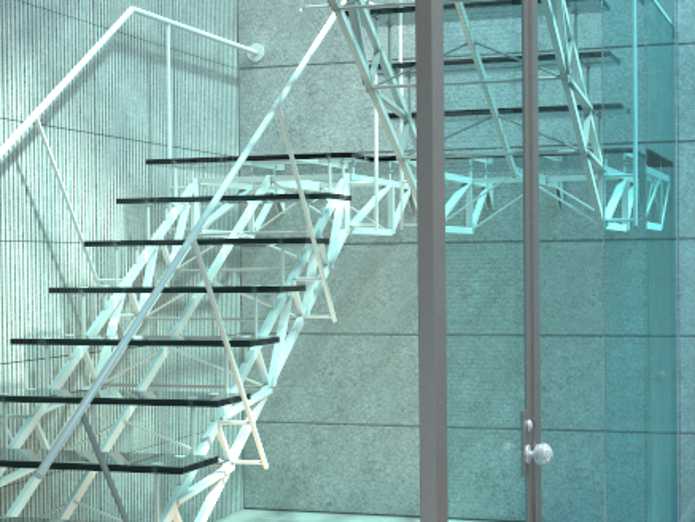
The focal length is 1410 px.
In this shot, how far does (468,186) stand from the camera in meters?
2.61

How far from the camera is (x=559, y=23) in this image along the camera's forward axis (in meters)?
3.44

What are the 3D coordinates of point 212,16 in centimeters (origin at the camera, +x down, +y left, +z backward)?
(-107, 59, -623)

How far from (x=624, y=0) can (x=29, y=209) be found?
2108mm

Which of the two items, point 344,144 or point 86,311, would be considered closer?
point 86,311

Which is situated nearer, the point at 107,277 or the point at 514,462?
the point at 514,462

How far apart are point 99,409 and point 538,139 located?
263 cm

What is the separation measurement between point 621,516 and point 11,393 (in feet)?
6.10

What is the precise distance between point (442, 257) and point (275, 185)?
10.4 ft

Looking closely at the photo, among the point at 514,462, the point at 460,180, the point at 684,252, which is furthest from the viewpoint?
the point at 684,252

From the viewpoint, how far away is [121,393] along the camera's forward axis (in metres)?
4.26

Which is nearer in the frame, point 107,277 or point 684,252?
point 684,252

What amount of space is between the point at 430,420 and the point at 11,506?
7.71 ft

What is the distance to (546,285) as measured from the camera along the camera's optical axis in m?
3.27

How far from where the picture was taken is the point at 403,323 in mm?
6219

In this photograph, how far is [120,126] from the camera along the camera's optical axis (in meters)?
5.43

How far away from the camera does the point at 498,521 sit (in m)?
2.81

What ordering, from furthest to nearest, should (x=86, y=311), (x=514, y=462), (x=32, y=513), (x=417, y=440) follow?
(x=417, y=440), (x=86, y=311), (x=32, y=513), (x=514, y=462)

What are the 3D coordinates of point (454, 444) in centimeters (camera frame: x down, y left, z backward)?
(33, -19, -250)

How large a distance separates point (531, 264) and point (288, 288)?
1.54 metres

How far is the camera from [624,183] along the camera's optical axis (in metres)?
4.03

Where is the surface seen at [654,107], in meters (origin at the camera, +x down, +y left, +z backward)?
(-0.44, -0.87, -4.00)

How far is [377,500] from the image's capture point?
6263mm
